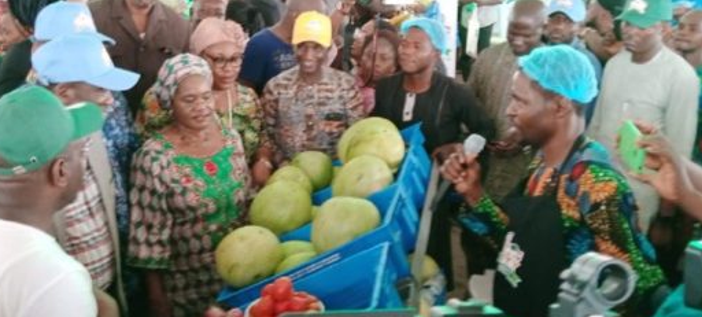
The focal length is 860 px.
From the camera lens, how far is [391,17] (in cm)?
787

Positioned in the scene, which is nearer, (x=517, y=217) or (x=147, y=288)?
(x=517, y=217)

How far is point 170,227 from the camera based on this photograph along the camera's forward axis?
343 centimetres

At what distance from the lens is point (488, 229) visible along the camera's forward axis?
3.40m

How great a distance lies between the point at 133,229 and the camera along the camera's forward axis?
3.39 m

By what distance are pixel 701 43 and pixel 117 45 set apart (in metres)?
3.52

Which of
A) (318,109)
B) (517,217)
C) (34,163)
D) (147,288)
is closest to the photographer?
(34,163)

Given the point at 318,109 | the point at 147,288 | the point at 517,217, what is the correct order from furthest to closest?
the point at 318,109 → the point at 147,288 → the point at 517,217

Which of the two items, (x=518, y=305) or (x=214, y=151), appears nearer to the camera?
(x=518, y=305)

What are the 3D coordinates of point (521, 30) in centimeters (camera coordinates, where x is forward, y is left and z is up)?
(530, -103, 77)

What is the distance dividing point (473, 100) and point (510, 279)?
1869 millimetres

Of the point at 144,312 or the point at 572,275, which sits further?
the point at 144,312

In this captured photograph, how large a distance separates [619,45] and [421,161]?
2.30m

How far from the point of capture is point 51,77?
3033mm

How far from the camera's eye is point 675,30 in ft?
19.3

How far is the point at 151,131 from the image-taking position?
382 centimetres

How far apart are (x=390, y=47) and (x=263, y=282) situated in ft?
8.43

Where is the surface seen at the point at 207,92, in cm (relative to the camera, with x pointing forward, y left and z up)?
(350, 59, 27)

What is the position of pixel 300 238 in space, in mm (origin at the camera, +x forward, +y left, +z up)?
(3533, 206, -327)

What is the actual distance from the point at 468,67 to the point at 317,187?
6056 mm

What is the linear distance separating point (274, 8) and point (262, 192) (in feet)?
12.1

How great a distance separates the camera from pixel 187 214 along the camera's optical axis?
11.2ft

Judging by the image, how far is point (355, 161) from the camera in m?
3.80
